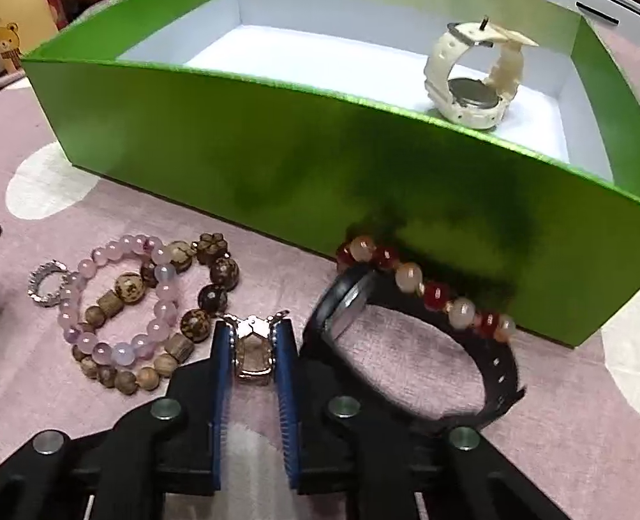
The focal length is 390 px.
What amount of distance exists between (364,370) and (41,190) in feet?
0.63

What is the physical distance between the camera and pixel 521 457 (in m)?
0.11

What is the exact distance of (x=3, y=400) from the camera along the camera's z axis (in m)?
0.11

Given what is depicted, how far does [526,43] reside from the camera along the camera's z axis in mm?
178

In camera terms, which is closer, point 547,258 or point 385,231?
point 547,258

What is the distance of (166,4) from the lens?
0.21 metres

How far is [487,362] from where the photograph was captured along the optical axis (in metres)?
0.13

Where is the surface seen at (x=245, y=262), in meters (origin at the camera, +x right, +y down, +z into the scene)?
(-0.030, 0.001, 0.156)

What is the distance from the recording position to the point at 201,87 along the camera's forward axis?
0.11m

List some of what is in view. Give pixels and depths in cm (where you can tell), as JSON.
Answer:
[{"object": "small sparkling ring", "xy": [44, 282]}, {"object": "brown wooden bead bracelet", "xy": [184, 334]}, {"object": "pink bead bracelet", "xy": [126, 304]}, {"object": "black-strapped watch", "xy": [419, 362], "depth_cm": 13.4}]

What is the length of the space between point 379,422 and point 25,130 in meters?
0.29

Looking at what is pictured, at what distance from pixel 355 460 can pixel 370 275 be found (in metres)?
0.06

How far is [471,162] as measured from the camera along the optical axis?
0.10 meters

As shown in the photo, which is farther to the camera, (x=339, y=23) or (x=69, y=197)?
(x=339, y=23)

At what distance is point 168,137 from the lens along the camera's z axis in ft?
0.45

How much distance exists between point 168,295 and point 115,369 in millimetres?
34

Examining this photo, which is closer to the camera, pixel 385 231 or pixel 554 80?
pixel 385 231

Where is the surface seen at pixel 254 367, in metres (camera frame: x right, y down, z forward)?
(-0.021, 0.036, 0.124)
